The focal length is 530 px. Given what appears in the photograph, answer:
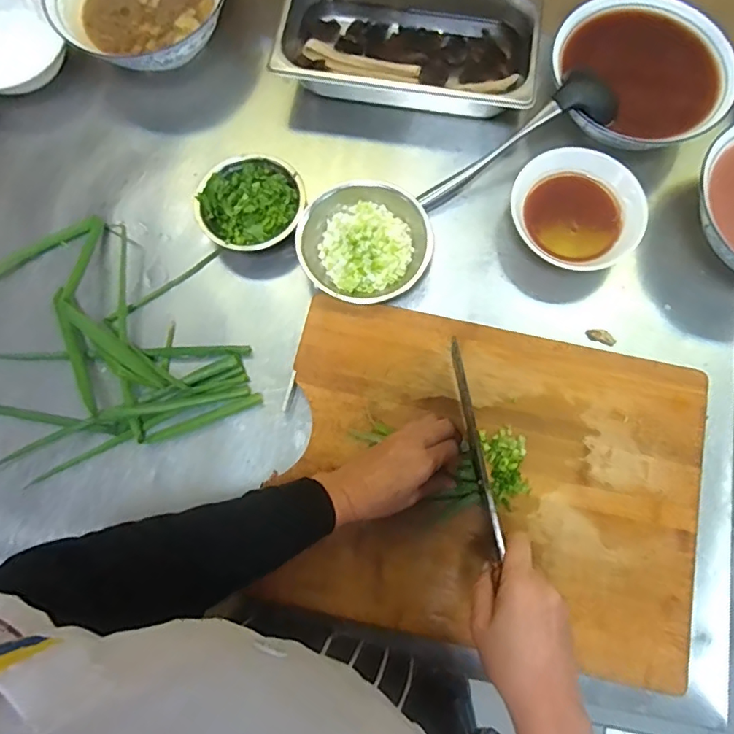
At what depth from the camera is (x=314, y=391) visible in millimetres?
577

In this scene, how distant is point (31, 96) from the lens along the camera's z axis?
0.729 m

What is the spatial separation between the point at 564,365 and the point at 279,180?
0.394 meters

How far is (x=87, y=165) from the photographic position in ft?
2.215

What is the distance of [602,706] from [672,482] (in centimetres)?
94.0

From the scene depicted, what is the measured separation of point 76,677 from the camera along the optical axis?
218 mm

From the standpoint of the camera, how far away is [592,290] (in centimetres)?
61.8

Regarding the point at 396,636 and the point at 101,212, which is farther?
the point at 101,212

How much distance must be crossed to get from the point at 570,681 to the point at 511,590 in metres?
0.069

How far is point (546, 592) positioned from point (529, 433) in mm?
194

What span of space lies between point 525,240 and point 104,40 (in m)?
0.578

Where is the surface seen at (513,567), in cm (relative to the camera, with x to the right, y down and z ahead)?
(11.5, 15.5, 40.6)

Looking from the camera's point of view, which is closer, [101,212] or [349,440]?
[349,440]

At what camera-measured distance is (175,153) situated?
68.8 centimetres

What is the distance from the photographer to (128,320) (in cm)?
62.6

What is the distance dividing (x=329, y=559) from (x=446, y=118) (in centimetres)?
55.3

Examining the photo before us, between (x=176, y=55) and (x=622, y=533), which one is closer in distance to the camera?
(x=622, y=533)

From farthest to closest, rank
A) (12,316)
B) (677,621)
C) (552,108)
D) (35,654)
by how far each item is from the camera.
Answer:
(12,316), (552,108), (677,621), (35,654)

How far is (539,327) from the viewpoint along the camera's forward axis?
1.972ft

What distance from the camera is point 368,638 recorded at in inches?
19.75

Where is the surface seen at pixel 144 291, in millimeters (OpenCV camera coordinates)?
(-257, -89, 639)

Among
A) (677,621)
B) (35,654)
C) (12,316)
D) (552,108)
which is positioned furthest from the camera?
(12,316)

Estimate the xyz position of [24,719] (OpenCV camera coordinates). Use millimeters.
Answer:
(-116, 121, 195)
